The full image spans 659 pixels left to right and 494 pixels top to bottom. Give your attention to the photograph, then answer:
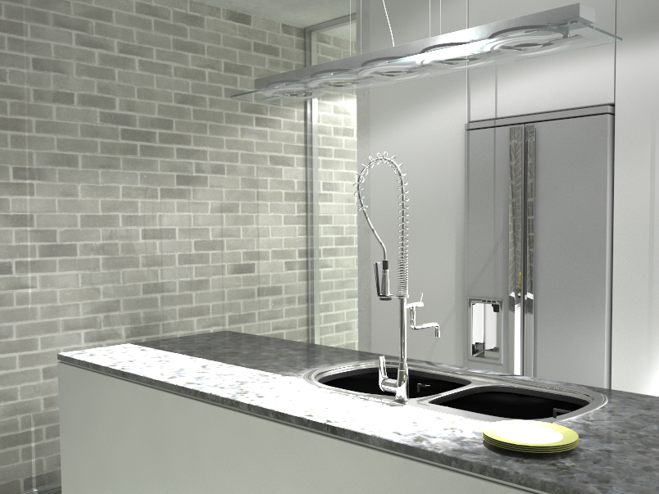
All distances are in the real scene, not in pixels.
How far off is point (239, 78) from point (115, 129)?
107cm

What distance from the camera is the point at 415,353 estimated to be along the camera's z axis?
4084 millimetres

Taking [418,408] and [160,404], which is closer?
[418,408]

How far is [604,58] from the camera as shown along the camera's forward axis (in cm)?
331

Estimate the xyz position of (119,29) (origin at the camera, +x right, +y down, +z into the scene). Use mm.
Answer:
(-1279, -1325, 4421)

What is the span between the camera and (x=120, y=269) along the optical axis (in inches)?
175

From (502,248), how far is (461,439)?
2.01 meters

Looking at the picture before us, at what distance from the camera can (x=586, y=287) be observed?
11.0 ft

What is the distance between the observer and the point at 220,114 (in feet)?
16.3

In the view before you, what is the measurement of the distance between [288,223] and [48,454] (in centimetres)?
233

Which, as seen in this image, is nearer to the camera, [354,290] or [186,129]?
[186,129]

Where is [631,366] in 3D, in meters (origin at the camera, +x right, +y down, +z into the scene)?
(1.34, 0.53, 3.26)

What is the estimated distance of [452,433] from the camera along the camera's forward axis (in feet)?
5.95

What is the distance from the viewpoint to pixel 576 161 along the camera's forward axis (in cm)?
337

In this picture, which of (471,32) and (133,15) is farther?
(133,15)

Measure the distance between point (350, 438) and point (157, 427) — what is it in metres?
0.91

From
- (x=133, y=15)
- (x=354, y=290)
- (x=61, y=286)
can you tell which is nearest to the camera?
(x=61, y=286)

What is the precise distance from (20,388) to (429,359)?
7.52 feet

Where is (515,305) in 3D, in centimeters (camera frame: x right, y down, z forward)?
(91, 29, 358)

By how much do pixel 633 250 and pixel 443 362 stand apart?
1.18 meters

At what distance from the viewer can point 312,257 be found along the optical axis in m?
5.56

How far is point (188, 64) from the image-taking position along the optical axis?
479 centimetres

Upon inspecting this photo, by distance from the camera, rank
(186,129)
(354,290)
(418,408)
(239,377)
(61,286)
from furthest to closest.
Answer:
(354,290) > (186,129) > (61,286) > (239,377) > (418,408)
